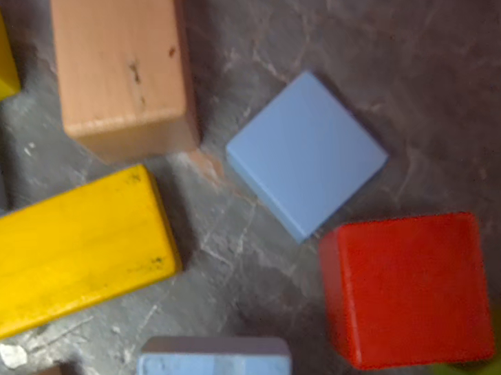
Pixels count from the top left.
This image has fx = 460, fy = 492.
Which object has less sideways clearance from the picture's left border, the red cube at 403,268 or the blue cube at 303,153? the blue cube
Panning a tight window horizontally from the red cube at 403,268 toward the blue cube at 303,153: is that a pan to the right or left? left
